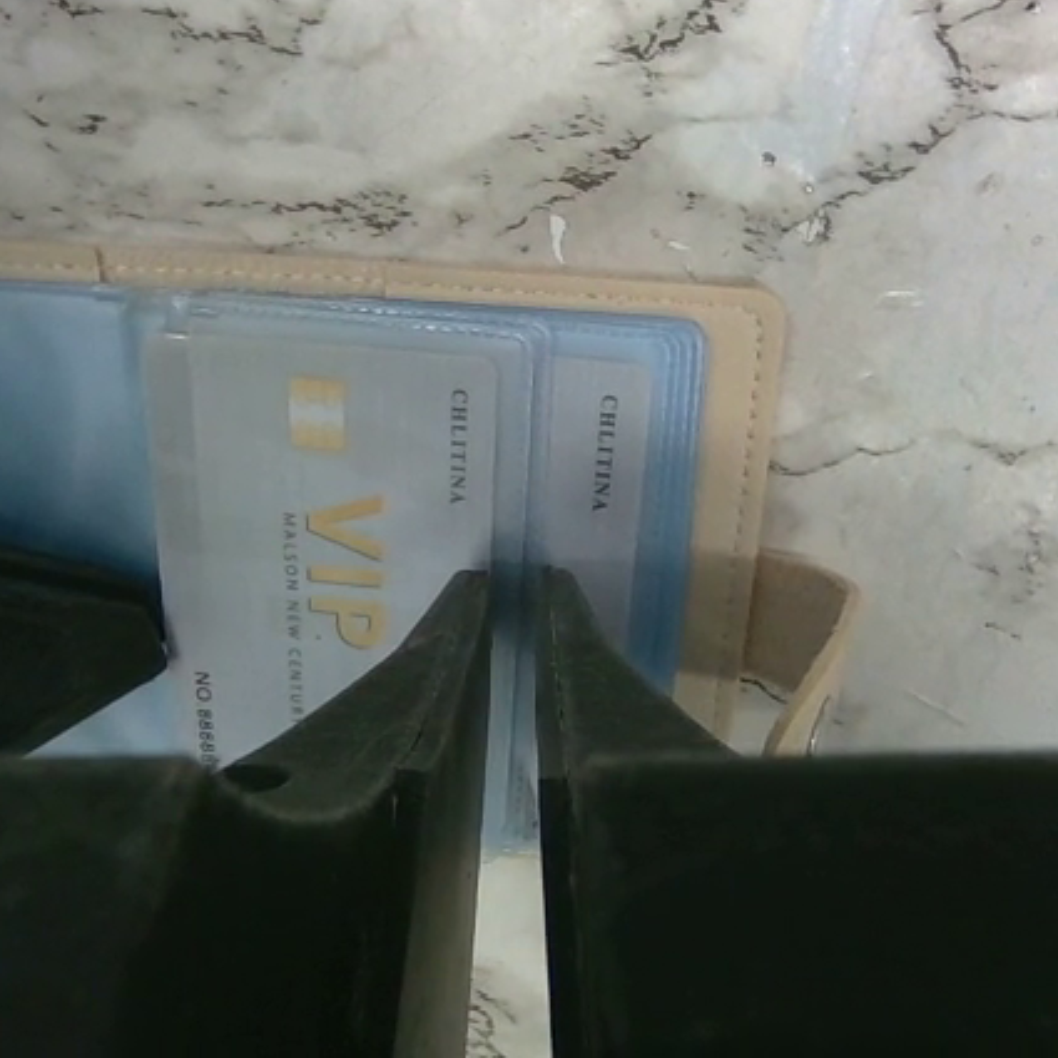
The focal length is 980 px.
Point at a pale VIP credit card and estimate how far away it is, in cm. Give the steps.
Position in the image: (327, 471)
Opposite edges: (160, 550), (489, 550)
Span in pixels = 489 - 160 = 329 px
Real span ≈ 5.3 cm
Distance = focal length × real span / span in pixels = 980 × 5.3 / 329 = 15.8 cm
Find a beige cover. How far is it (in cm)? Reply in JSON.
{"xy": [775, 611], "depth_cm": 15.4}
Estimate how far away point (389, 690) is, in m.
0.10
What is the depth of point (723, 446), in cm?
14.5
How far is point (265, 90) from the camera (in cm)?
13.9
